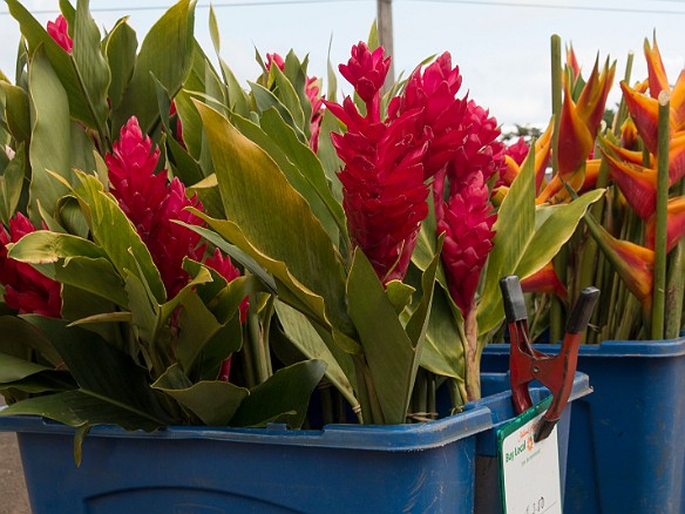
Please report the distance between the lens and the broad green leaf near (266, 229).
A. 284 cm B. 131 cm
B
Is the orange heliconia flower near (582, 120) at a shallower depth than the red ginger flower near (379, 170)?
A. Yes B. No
B
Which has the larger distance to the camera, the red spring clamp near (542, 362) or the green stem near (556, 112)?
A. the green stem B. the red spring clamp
A
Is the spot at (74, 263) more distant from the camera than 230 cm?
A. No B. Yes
A
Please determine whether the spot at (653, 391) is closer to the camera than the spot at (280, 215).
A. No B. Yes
A
